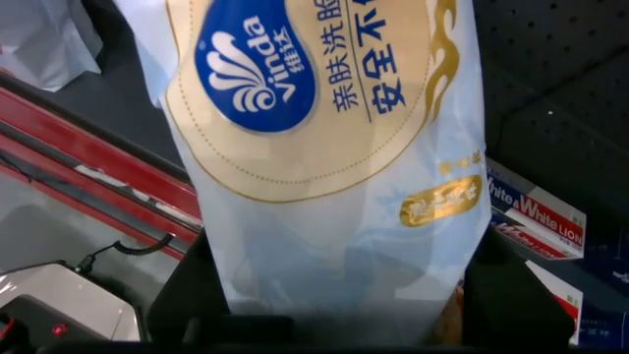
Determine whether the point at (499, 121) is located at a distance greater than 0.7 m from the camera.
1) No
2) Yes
1

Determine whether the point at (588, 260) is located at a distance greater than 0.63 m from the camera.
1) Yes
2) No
2

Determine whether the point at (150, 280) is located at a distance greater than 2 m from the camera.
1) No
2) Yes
1

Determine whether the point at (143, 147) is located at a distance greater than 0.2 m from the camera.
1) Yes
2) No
1

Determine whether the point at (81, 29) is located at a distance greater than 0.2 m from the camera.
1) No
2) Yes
2

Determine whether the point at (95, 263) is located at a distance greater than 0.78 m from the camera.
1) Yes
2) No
1

